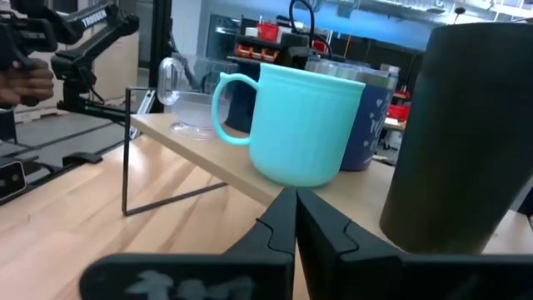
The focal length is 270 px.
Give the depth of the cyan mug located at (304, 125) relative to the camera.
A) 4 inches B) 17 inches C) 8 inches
C
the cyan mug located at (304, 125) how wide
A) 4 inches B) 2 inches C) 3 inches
A
